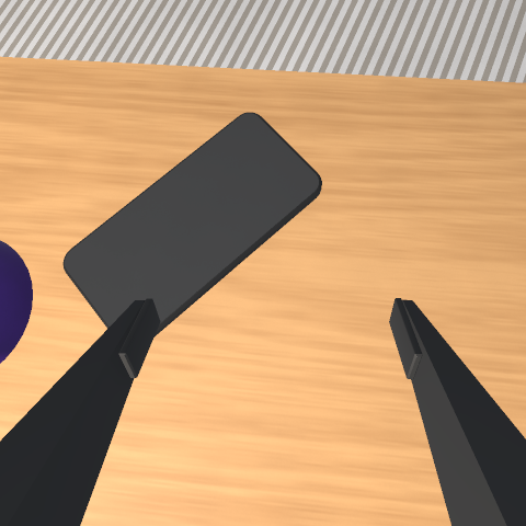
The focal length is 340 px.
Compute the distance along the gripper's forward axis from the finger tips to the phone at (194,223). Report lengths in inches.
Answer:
3.2 inches
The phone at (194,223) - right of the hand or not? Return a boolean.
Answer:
false
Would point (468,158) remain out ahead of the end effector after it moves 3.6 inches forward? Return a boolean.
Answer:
true
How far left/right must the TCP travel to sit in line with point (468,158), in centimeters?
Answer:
11.4 centimeters to the right
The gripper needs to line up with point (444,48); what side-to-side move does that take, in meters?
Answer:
0.107 meters to the right
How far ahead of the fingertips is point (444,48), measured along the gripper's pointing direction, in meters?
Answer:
0.178 meters
